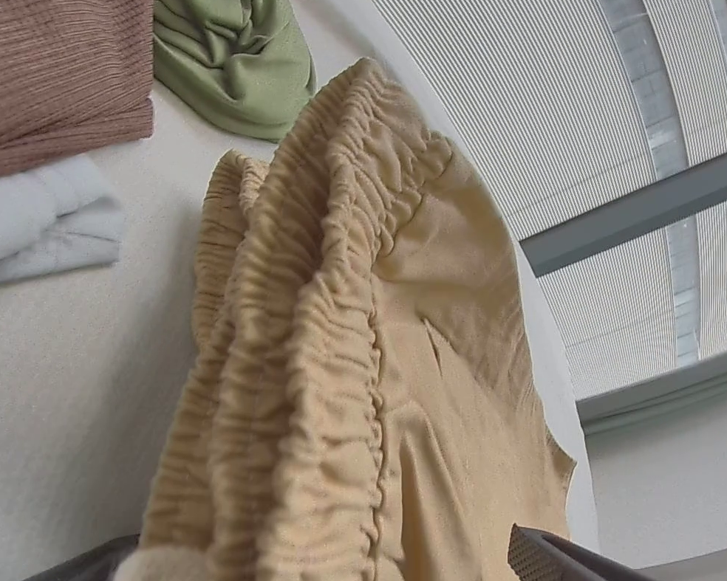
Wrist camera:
Q1. Please compute the straight-line distance between the spot at (584, 350) and the spot at (603, 202). Answer in feet.
A1. Roughly 2ft.

Q2. Are the camera and the spot at (275, 41) separated by more than 0.9ft? Return a boolean.
A2. False

Q3. Could you estimate how far the spot at (603, 202) is from the camera in feet?
A3. Roughly 4ft.

